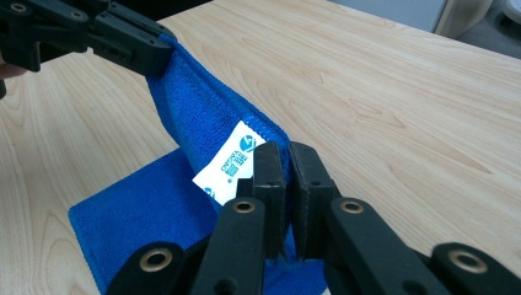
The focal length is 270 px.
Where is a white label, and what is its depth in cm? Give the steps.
Pixel: (230, 166)
Opposite edges: (209, 193), (257, 134)
Size in pixels = sqrt((257 - 209)^2 + (193 - 134)^2) = 76 px
True size ≈ 2.8 cm
Depth = focal length * true size / size in pixels = 270 * 2.8 / 76 = 9.9 cm
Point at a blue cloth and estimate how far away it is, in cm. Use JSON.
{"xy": [188, 90], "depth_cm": 14.6}
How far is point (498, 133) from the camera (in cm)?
23.3
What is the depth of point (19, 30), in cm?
13.1
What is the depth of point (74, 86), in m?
0.336
